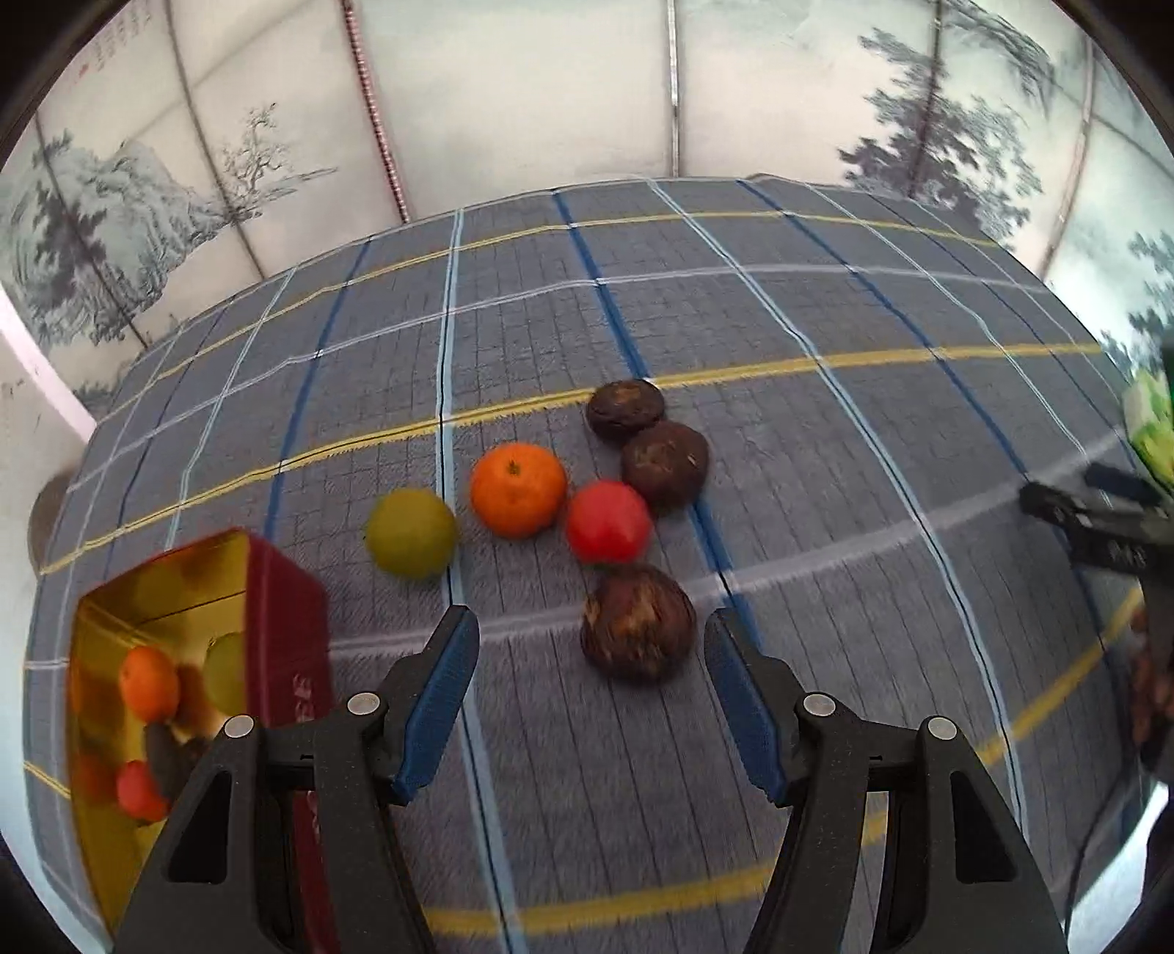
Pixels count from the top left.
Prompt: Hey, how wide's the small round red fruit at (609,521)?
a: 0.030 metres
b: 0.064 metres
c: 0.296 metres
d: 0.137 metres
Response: a

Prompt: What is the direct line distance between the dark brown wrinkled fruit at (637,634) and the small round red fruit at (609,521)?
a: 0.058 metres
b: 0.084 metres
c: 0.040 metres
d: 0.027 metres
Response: c

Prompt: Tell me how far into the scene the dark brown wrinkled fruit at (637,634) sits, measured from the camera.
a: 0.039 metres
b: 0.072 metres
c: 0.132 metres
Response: c

